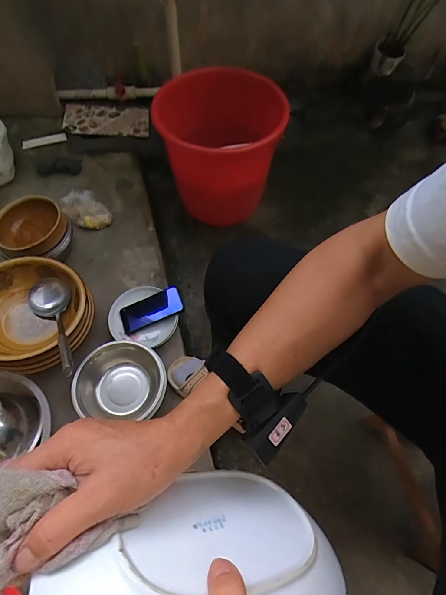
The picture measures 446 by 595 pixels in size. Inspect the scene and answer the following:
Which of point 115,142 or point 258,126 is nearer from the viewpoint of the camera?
point 258,126

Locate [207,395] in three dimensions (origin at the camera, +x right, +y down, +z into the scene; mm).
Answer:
(-13, 81, 265)

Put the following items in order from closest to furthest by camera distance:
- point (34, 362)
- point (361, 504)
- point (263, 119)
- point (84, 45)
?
point (34, 362) → point (361, 504) → point (263, 119) → point (84, 45)

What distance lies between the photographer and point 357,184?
1.205m

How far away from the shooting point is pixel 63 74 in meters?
1.224

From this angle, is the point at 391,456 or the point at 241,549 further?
the point at 391,456

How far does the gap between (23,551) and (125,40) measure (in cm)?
133.6

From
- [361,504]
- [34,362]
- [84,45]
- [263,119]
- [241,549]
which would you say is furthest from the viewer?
[84,45]

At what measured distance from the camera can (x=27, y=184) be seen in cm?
108.2

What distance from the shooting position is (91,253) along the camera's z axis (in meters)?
0.943

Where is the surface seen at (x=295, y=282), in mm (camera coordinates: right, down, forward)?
(69, -14, 305)

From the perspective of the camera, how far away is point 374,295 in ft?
0.962

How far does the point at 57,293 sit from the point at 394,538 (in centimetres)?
92.8

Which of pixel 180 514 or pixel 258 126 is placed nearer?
pixel 180 514

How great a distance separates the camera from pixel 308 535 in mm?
286

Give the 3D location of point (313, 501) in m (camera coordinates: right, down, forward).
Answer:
(0.208, 0.467, 0.733)

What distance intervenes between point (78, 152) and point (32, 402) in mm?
849

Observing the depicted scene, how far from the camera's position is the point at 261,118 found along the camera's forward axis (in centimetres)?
90.9

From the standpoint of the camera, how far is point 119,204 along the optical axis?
103.9 centimetres

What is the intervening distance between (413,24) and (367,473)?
160.5 cm

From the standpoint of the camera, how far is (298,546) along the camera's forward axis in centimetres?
27.2

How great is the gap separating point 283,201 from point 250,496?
102.2 cm

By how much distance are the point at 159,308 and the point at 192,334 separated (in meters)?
0.142
